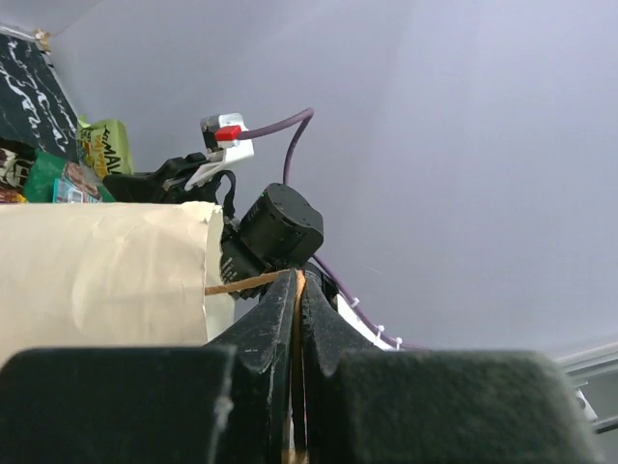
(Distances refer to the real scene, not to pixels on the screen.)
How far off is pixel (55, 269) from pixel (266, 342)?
Best guess: 4.9 inches.
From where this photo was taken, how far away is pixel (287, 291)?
Around 4.7 inches.
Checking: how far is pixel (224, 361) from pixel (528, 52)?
approx 29.7 inches
